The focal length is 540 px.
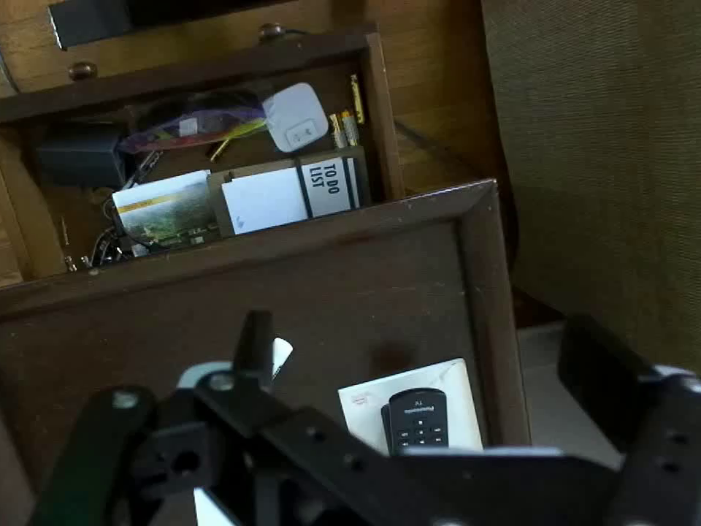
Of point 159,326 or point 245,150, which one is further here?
point 245,150

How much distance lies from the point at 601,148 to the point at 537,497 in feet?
2.49

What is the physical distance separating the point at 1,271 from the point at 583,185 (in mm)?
1132

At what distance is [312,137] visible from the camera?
540mm

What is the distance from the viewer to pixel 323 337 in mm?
501

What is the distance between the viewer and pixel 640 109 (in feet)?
2.14

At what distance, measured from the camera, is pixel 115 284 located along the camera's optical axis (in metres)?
0.45

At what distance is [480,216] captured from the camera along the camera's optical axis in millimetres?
468

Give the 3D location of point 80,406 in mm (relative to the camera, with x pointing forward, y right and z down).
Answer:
(492, -256, 136)

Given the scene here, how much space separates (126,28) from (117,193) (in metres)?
0.54

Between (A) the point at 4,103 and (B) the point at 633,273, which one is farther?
(B) the point at 633,273

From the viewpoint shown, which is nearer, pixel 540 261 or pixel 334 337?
pixel 334 337

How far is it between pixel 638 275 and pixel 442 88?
0.58 m

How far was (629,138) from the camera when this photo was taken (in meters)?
0.69

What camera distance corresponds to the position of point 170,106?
51.4cm

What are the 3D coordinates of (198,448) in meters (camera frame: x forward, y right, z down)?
(0.111, -0.032, 0.039)

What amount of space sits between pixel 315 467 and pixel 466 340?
0.45m

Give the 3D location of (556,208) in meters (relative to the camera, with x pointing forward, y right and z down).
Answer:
(0.917, 0.341, -0.090)

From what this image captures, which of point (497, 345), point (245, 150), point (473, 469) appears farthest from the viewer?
point (245, 150)

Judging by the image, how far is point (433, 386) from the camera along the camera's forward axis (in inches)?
20.38

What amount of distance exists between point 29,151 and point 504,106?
0.81 m

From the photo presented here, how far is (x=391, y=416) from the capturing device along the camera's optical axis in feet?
1.52

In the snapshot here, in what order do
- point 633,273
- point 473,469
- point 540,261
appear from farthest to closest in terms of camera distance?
point 540,261 → point 633,273 → point 473,469
